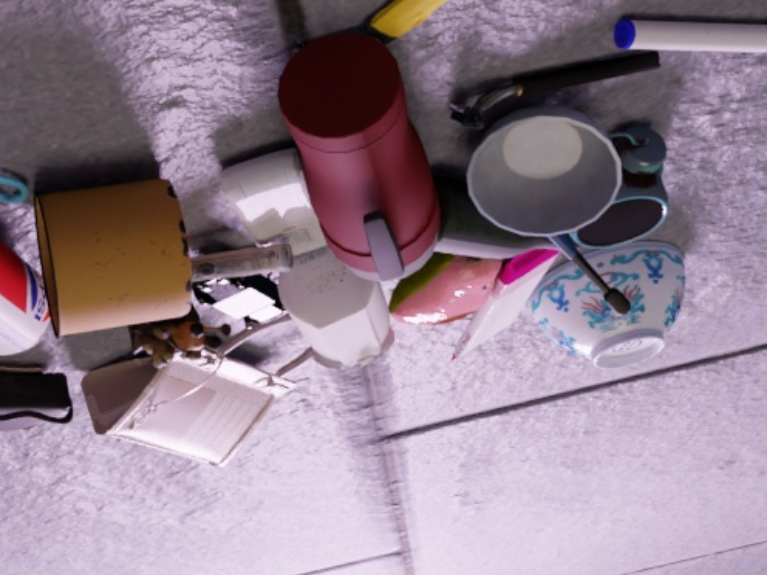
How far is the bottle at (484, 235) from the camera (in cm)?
109.2
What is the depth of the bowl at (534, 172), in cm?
100.6
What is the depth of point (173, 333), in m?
1.093
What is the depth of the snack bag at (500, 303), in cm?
123.2
